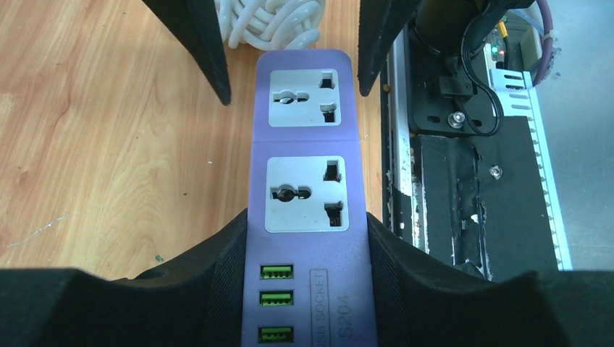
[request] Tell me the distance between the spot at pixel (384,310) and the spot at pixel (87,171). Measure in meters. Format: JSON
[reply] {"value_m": 0.229}
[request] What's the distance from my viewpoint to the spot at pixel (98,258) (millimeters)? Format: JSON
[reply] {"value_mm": 208}
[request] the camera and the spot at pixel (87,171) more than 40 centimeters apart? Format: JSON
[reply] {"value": false}
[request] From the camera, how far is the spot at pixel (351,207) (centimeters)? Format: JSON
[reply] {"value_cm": 12.7}
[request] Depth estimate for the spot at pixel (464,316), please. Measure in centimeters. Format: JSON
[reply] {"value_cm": 5.2}
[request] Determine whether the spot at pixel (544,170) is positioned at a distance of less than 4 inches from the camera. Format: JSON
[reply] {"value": false}
